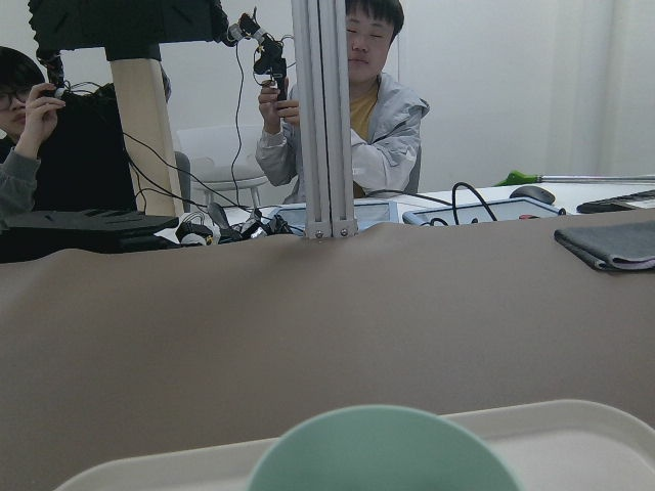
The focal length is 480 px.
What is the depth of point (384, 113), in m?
1.444
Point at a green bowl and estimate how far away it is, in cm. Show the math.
Location: (358, 447)
Opposite edges: (269, 448), (488, 448)
Apparent span = 488 - 269 = 219 px
Real span ≈ 8.3 cm
Distance = focal length · real span / apparent span = 480 · 8.3 / 219 = 18.2 cm
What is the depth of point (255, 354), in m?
0.366
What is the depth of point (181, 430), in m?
0.288
